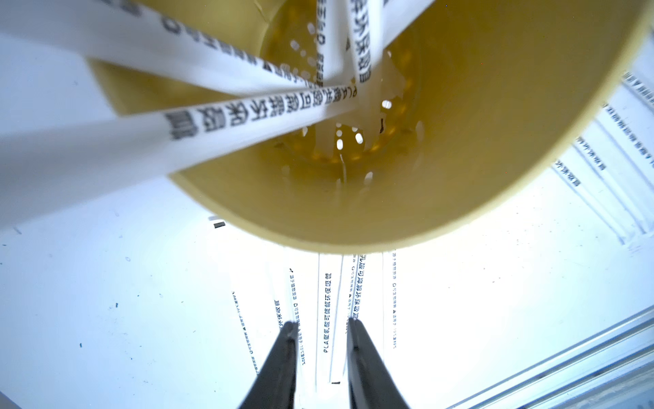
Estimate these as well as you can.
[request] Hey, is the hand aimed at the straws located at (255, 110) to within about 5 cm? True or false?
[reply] False.
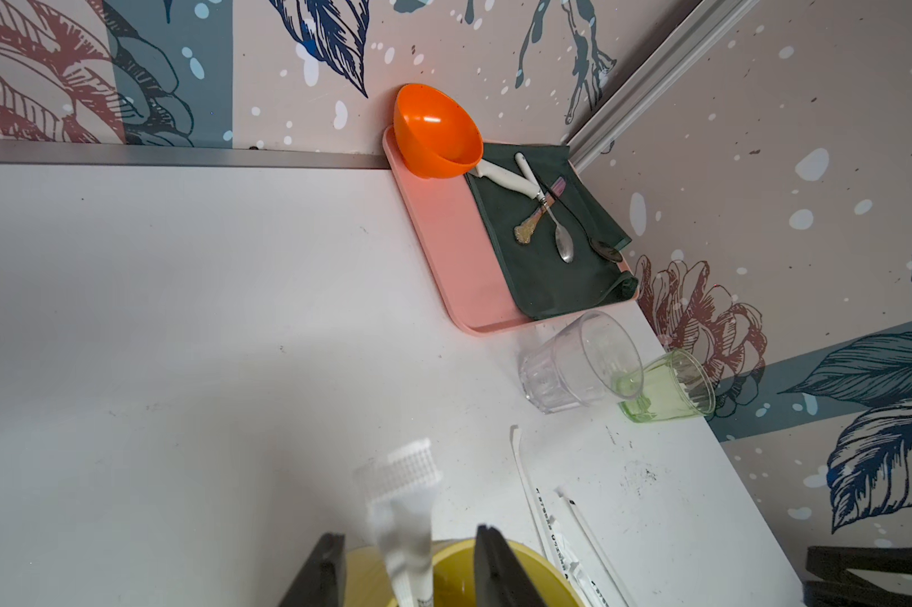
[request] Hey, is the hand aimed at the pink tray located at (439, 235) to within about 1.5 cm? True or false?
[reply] False.
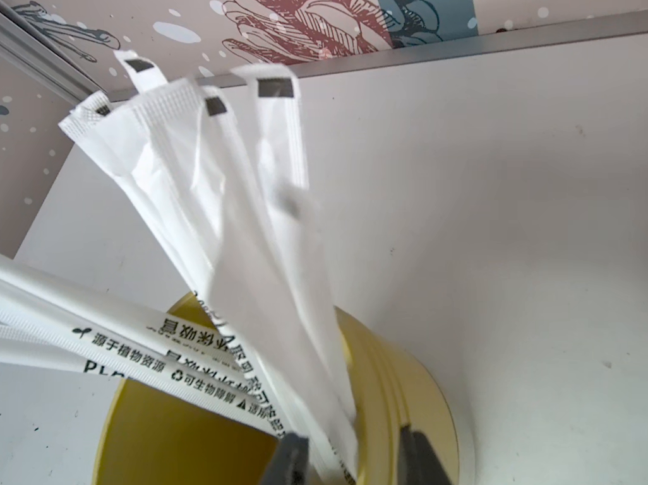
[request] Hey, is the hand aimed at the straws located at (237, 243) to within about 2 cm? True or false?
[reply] False.
